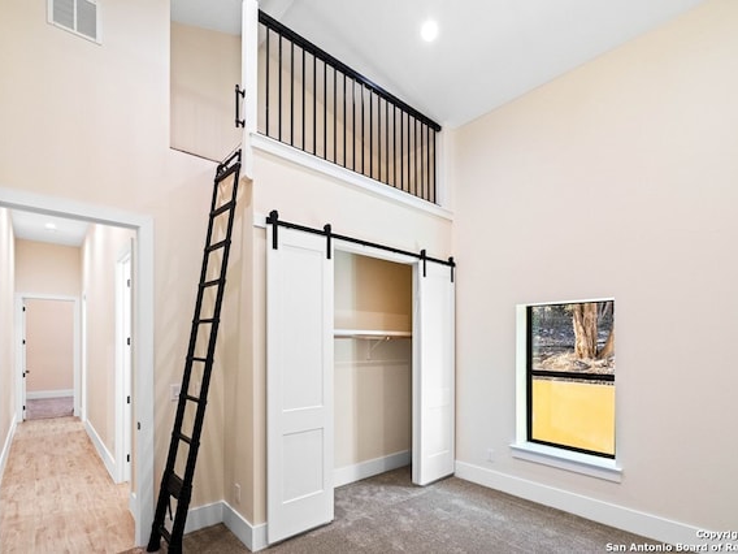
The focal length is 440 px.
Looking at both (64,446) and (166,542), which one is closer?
(166,542)

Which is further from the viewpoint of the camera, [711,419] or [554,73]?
[554,73]

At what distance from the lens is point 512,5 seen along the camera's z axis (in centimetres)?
334

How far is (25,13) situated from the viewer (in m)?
2.65

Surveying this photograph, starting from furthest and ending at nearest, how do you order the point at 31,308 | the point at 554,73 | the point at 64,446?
the point at 31,308 → the point at 64,446 → the point at 554,73

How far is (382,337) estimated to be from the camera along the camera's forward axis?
4.38 m

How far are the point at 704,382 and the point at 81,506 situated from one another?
16.1 feet

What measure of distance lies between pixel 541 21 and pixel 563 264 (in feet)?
6.30

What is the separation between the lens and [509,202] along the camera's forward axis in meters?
4.12

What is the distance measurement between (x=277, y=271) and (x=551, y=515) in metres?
2.84

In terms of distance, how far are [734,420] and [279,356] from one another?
2.97 m

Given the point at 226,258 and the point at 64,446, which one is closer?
the point at 226,258

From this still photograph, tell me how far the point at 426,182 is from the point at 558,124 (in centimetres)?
142

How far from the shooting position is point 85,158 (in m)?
2.82

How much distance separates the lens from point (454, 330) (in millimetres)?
4455

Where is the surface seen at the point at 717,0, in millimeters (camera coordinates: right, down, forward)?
(2366, -1873, 2989)

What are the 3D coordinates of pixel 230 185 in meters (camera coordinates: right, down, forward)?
(-1.07, -0.71, 3.38)

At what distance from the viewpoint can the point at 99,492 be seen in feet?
13.3

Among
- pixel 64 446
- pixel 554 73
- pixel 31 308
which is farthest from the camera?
pixel 31 308

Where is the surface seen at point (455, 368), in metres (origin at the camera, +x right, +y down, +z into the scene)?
(0.87, 0.93, 4.44)

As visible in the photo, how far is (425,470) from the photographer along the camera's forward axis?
4.08 m

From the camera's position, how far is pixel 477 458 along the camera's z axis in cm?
419

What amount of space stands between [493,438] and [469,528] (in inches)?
39.3
